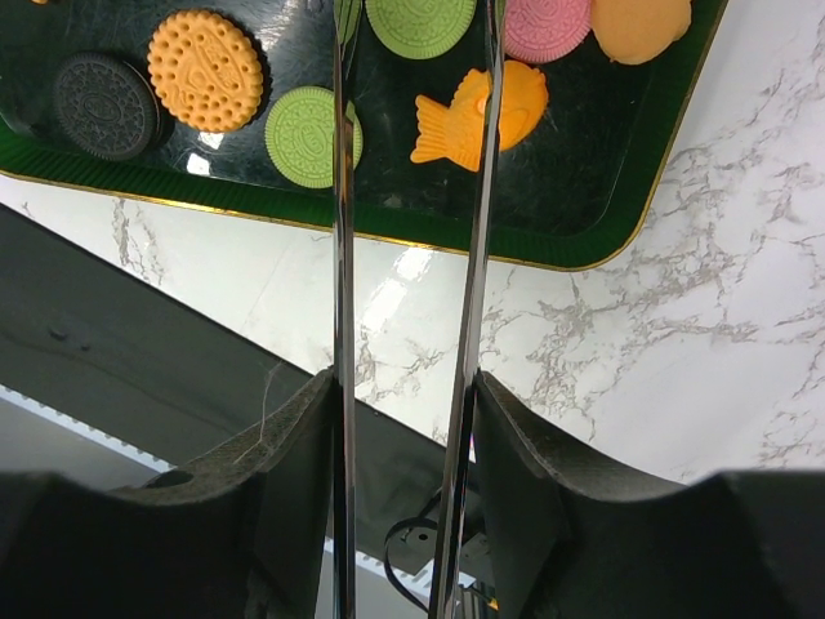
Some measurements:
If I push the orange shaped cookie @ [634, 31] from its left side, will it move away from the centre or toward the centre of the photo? Away from the centre.
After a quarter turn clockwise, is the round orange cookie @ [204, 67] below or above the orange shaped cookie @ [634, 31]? Above.
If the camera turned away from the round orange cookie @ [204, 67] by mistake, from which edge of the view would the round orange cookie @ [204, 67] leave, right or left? Left.
